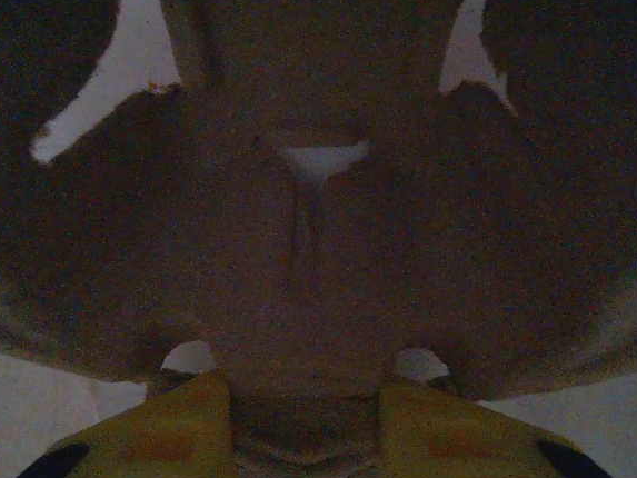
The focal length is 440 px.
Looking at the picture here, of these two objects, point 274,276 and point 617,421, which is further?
point 617,421

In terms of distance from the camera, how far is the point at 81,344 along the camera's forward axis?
0.257ft

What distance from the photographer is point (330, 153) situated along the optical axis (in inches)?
3.92

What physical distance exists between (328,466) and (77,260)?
6.2 cm

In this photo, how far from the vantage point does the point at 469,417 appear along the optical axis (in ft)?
0.237

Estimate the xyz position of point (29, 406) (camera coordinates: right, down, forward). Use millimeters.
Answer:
(-87, 50, 129)

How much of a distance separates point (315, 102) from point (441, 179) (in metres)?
0.033

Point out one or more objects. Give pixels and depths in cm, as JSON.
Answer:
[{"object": "dim brown mass", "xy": [305, 247], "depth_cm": 9.0}]

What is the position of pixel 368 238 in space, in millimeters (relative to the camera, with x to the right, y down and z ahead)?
(11, 0, 92)

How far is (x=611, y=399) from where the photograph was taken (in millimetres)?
115

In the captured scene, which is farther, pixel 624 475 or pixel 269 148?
pixel 624 475

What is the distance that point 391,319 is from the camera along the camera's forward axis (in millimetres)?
90

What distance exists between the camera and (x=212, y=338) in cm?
8.8

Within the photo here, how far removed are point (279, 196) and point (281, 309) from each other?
0.079 ft

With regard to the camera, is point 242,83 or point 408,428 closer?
point 408,428

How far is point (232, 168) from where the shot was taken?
97 millimetres

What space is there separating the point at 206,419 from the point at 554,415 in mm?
97

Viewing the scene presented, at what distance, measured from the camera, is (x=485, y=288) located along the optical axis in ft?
0.283
